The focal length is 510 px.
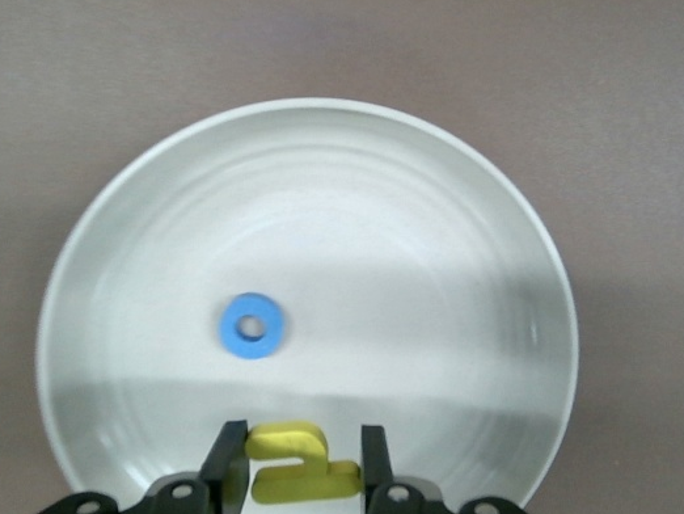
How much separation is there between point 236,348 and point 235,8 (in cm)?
12.9

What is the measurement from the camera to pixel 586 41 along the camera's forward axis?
20.3cm

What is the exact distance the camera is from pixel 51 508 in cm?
10.7

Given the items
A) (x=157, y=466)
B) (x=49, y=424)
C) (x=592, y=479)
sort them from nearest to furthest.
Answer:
(x=49, y=424) < (x=157, y=466) < (x=592, y=479)

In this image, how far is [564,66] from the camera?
20.3 cm

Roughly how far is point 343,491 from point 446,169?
114mm

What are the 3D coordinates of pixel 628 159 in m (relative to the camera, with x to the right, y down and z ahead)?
(0.118, -0.040, 0.210)

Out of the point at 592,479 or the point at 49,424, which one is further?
the point at 592,479

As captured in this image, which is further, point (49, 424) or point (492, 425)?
point (492, 425)

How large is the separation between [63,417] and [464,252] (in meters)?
0.165

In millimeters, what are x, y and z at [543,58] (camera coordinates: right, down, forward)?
(80, -79, 202)

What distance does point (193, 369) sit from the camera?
0.201 meters

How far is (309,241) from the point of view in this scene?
19.8 cm

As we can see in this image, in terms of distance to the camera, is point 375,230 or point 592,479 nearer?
point 375,230

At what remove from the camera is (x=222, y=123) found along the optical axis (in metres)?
0.170

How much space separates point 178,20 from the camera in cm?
19.1

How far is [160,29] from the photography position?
0.625ft

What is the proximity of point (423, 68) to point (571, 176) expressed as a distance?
0.247 feet

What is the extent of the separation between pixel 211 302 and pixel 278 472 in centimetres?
7.5

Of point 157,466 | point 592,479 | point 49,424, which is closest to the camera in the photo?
point 49,424

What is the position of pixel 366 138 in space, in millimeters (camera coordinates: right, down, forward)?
(9, -43, 183)

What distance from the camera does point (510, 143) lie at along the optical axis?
8.10 inches

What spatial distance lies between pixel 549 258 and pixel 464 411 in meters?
0.073
